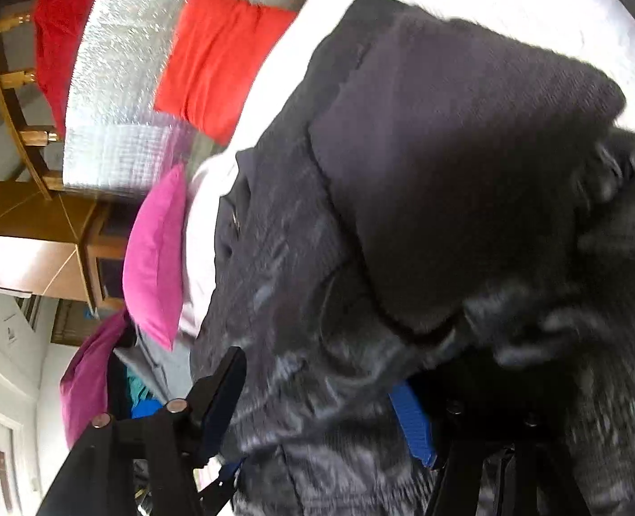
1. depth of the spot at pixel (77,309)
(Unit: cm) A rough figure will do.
335cm.
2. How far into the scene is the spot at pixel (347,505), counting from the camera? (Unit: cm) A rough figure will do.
10cm.
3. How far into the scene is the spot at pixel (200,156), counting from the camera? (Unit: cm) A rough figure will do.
88cm.
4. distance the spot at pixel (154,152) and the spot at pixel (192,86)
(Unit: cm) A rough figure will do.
33cm.
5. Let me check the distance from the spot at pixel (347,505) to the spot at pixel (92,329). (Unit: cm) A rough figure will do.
507cm.
